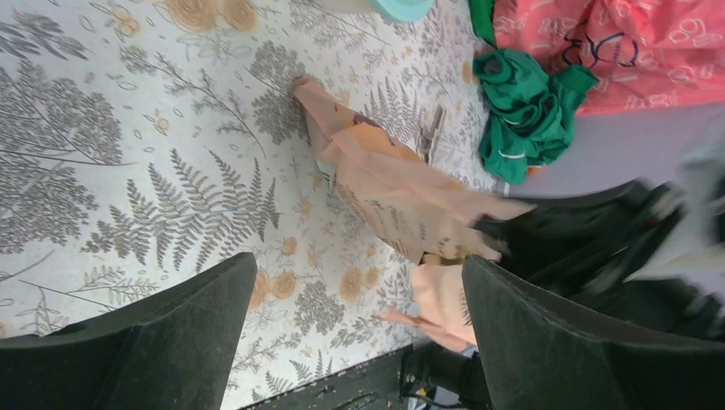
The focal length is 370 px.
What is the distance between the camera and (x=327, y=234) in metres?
0.411

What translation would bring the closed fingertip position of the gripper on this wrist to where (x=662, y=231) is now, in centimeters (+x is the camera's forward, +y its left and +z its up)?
(2.7, -14.7, 0.8)

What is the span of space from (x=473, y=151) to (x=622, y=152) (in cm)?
34.3

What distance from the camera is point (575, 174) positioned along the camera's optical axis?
82.1cm

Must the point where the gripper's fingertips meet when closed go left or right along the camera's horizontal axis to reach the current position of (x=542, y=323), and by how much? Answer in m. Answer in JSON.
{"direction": "right", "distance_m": 0.042}

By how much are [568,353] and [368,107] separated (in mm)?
404

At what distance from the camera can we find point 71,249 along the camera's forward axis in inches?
8.98

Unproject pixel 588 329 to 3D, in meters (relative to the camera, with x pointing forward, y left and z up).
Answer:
(0.070, -0.043, -0.023)

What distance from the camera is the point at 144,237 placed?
0.854ft

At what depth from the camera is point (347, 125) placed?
31.7cm

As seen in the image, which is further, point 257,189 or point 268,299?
point 268,299

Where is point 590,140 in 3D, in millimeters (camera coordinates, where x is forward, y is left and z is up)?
(807, -501, 152)

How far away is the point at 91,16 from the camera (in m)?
0.224

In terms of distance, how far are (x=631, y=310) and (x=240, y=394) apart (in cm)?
31.9

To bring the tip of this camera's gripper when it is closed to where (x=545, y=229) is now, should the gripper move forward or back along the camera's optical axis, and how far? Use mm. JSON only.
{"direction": "forward", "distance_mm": 62}

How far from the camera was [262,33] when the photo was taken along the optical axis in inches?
12.58

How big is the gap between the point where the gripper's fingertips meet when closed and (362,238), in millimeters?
312

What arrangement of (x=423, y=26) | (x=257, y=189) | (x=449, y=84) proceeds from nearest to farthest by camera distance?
(x=257, y=189) < (x=423, y=26) < (x=449, y=84)

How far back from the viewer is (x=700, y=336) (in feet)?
0.582

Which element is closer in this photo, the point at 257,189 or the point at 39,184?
the point at 39,184

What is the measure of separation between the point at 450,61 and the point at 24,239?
57.2 cm

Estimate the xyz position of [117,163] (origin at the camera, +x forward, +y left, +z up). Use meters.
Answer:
(0.243, 0.165, 0.030)

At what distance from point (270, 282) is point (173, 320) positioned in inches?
10.93

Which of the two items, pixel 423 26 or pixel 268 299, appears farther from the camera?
pixel 423 26

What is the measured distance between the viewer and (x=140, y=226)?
25.8 centimetres

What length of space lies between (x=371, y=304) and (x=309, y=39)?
0.329 meters

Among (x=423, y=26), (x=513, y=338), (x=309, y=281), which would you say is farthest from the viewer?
(x=423, y=26)
